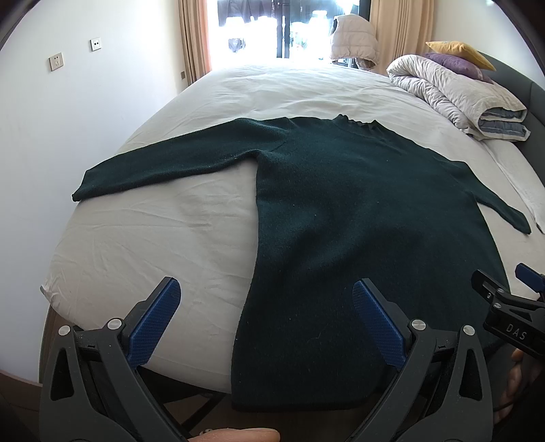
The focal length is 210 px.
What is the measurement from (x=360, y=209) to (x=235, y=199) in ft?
0.580

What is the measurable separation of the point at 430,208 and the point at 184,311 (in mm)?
396

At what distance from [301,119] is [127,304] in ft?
1.608

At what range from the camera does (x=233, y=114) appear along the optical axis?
0.528 m

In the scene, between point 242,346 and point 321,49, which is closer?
point 242,346

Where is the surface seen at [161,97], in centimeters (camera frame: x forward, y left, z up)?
(165.0, 105.7, 123.0)

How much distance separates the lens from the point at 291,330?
0.181m

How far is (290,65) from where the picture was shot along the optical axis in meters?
1.123

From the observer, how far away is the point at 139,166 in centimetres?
32.6

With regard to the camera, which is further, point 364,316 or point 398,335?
point 364,316

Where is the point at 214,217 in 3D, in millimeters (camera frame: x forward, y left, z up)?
(269, 69, 4)

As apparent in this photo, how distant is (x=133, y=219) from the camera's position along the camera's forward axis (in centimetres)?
26.1

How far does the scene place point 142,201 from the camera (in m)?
0.283

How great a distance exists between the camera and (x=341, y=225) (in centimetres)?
26.0

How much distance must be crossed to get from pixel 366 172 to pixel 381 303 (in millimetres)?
302

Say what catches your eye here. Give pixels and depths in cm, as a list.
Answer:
- pale grey sheet (164,231): 25.1 cm
- dark green long-sleeved sweater (358,211): 27.6 cm

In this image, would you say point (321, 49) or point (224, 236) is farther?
point (321, 49)

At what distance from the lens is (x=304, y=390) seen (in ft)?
0.477
